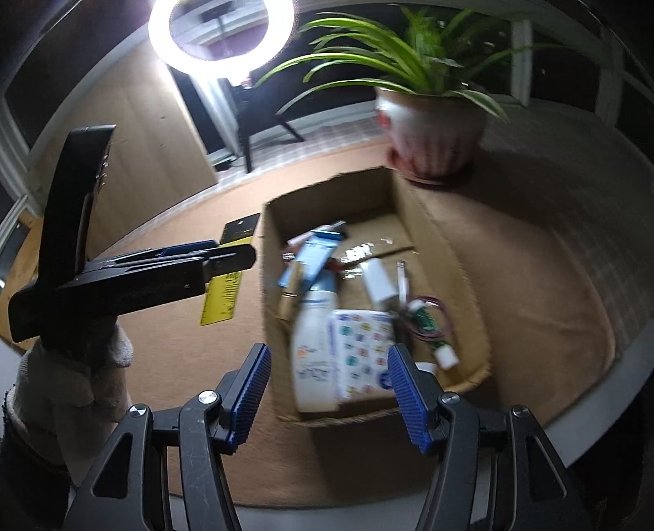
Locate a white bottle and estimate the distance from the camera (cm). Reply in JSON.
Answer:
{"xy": [312, 347], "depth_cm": 21.6}

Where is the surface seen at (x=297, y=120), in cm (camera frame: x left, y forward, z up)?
(7.9, 54.7, 41.4)

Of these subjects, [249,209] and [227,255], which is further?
[249,209]

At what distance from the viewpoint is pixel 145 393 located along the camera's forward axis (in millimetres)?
266

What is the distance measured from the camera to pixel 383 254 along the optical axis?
0.941ft

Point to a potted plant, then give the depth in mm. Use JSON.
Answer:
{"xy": [433, 130], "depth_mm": 246}

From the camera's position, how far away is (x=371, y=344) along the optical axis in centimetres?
19.8

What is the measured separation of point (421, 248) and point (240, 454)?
0.294 m

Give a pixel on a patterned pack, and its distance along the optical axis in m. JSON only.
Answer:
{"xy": [362, 351], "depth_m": 0.193}

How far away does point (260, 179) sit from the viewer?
1.492 feet

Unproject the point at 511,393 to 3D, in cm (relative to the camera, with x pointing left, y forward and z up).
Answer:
(-17.6, 17.7, -10.7)

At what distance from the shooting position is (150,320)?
1.100 feet

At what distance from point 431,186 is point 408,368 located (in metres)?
0.325

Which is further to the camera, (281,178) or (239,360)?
(281,178)

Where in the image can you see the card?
(222,302)

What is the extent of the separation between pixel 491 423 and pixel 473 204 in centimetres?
32.3

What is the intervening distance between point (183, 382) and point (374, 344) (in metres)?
0.244

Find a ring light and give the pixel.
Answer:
(220, 36)

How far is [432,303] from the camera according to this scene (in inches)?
9.44

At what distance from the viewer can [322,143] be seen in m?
0.484

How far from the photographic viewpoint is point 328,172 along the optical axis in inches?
16.10
